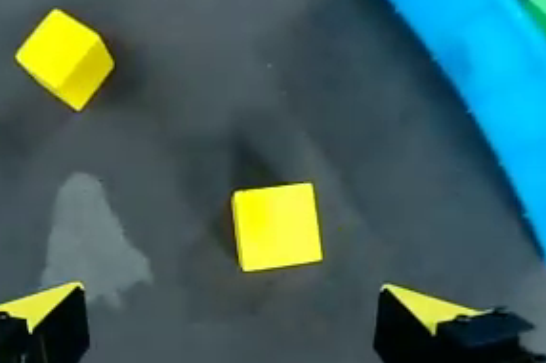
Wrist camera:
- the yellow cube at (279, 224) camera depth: 15 centimeters
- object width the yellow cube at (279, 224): 3 centimeters
